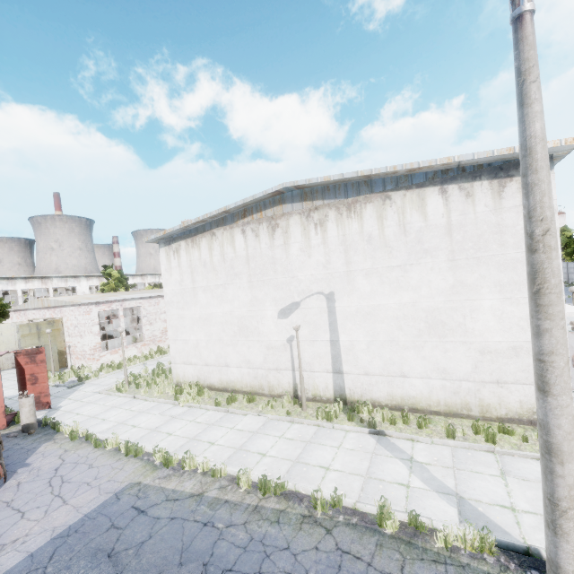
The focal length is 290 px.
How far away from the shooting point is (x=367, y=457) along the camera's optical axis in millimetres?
7980

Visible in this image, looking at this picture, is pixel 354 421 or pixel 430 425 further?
pixel 354 421

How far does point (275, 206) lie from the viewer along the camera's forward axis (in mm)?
12234

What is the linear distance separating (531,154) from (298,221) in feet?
27.3

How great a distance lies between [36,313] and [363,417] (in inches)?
1111

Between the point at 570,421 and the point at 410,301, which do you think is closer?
the point at 570,421

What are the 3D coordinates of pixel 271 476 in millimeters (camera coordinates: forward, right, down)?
(7633, -417, 5045)

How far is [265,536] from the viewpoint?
5836 mm

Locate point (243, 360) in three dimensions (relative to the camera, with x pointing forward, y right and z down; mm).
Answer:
(13500, -2046, 3480)

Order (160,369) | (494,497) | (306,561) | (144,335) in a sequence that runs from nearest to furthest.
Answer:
(306,561) → (494,497) → (160,369) → (144,335)

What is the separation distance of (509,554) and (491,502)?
121 cm

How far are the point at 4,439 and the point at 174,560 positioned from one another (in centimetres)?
1082

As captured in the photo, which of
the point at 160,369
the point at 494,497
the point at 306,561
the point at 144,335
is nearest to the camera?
the point at 306,561

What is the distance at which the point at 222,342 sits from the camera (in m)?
14.0

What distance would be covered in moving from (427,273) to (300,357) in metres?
5.54

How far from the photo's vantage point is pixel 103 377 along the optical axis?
19016mm

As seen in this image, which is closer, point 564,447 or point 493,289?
point 564,447

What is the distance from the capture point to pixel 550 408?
4133mm

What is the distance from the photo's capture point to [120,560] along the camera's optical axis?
564cm

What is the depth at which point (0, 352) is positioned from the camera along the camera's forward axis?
13219mm

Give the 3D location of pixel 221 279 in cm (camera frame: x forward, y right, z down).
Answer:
(1378, -312, -37)

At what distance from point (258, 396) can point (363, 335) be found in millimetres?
5731

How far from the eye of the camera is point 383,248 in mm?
10367
